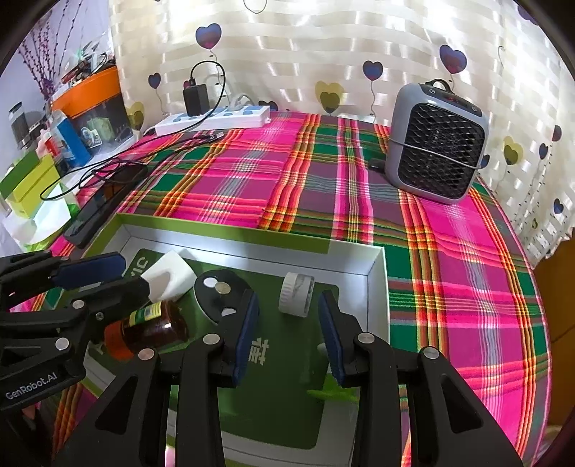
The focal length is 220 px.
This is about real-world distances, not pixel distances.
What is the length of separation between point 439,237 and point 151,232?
0.282 metres

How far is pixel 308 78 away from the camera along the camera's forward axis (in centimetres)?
36.1

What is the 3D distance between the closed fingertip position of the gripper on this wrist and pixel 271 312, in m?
0.022

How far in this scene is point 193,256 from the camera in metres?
0.175

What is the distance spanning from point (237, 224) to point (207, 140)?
22.0 centimetres

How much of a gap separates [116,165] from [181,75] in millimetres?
277

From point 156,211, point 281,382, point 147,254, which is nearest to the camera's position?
point 281,382

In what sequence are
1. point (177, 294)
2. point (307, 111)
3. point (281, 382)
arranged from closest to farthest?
point (281, 382)
point (177, 294)
point (307, 111)

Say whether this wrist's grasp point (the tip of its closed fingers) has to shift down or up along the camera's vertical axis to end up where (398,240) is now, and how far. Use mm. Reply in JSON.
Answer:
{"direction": "up", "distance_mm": 37}

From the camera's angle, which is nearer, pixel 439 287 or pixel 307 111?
pixel 439 287

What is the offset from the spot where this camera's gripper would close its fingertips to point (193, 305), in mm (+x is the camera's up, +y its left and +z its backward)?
(-11, 68, -17)

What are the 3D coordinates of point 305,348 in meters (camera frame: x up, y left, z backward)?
(-0.068, -0.012, -0.128)

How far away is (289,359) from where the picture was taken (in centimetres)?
12.4

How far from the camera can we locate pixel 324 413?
0.100 m

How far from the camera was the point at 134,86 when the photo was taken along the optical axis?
0.324 m

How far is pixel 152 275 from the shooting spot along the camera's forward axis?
0.141 metres

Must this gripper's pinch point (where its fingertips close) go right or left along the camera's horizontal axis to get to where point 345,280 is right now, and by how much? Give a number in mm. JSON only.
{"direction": "right", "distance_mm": 43}

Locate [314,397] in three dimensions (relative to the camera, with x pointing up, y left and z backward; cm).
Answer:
(-9.3, -1.7, -10.7)

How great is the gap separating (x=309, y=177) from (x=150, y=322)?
0.709 feet

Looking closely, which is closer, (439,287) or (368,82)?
(439,287)

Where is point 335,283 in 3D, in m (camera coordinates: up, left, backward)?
(-0.031, -0.037, -0.158)

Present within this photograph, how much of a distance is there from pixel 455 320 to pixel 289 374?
136 millimetres

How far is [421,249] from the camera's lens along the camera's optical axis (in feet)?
0.584

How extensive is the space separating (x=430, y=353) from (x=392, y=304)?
89mm

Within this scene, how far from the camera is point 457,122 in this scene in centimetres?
14.6

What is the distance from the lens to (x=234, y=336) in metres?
0.080
